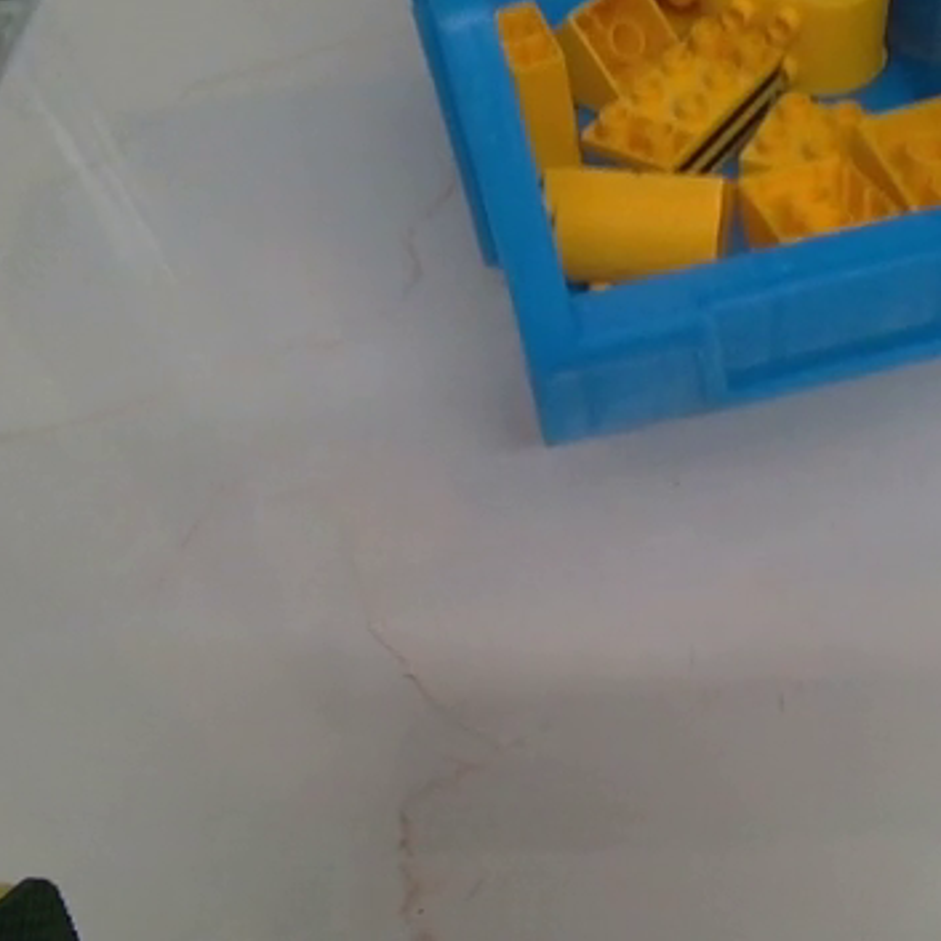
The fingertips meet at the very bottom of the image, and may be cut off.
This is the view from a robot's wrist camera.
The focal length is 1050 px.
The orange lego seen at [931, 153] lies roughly 10 inches from the fingertips.
